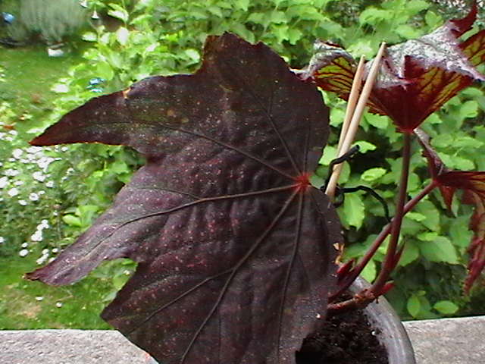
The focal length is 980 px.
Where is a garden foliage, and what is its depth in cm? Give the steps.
Position in the image: (212, 208)
Edges: (210, 38), (217, 361)
Size in pixels = sqrt((217 - 210)**2 + (361 - 38)**2) = 323 px
Physical size ~ 18.2 cm
Distance = focal length * physical size / size in pixels = 980 * 18.2 / 323 = 55.2 cm
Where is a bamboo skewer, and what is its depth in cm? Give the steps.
Position in the image: (354, 117)
Edges: (326, 195), (383, 42)
Size in pixels = sqrt((383 - 326)**2 + (195 - 42)**2) = 163 px
Physical size ~ 10.1 cm
Distance = focal length * physical size / size in pixels = 980 * 10.1 / 163 = 60.7 cm
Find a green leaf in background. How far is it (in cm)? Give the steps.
Position in the image: (439, 251)
Edges: (419, 246), (457, 255)
Size in pixels = sqrt((457 - 419)**2 + (255 - 246)**2) = 39 px
Physical size ~ 4.3 cm
Distance = focal length * physical size / size in pixels = 980 * 4.3 / 39 = 108.1 cm
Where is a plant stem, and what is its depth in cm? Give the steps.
Position in the image: (395, 222)
Edges: (377, 295), (411, 134)
Size in pixels = sqrt((411 - 377)**2 + (295 - 134)**2) = 165 px
Physical size ~ 10.6 cm
Distance = focal length * physical size / size in pixels = 980 * 10.6 / 165 = 63.0 cm
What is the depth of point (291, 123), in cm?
55.9
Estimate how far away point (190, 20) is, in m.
1.353
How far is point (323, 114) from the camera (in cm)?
55.3
